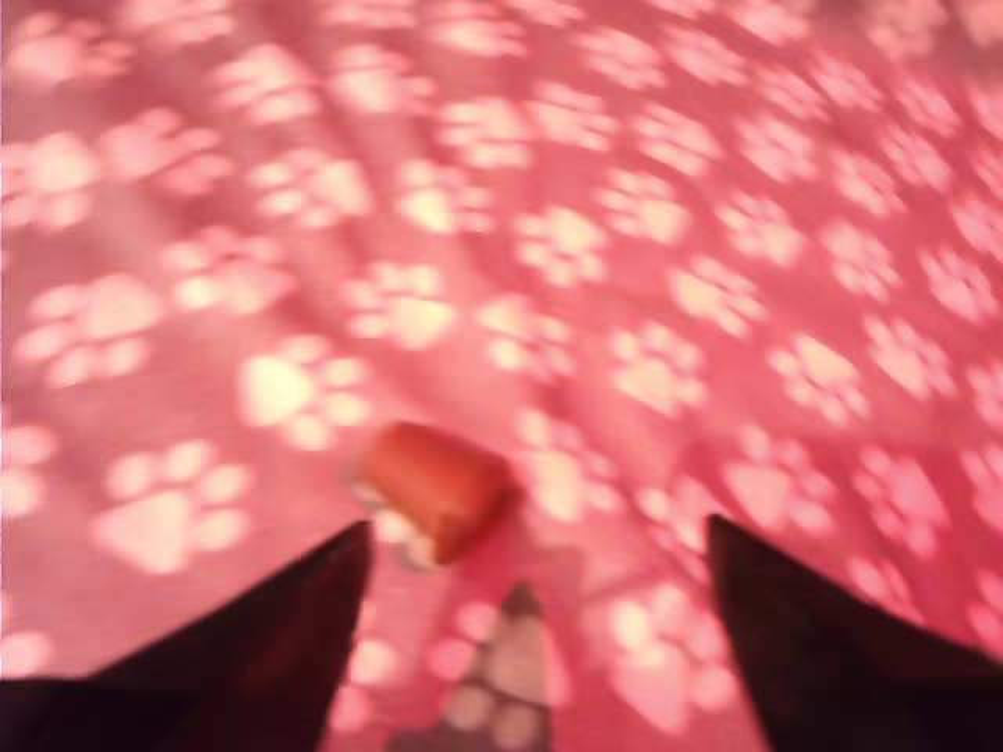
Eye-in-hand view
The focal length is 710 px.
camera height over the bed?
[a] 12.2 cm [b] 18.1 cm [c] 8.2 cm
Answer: b
